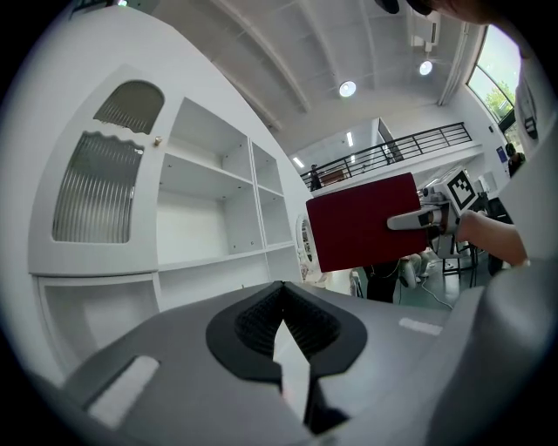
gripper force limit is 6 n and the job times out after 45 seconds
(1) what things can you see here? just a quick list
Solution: white shelf cabinet, dark red flat object, grippers, railing, ceiling lights, window
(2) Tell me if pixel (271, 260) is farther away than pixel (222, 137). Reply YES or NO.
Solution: YES
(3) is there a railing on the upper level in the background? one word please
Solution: yes
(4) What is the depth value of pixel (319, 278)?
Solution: 48.6 in, roughly.
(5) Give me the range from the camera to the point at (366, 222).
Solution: It's 8.5 in away.
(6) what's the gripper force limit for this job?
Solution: the gripper force limit is 6 n.
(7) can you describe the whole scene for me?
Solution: a wrist camera looks up across a grey surface at a white cabinet with open shelves and a ribbed-glass door. on the right, another gripper holds up a dark red flat object. behind it is a big room with a high white ceiling, bright lights and an upper level with a black railing.
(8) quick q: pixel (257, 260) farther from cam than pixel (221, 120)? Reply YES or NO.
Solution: YES
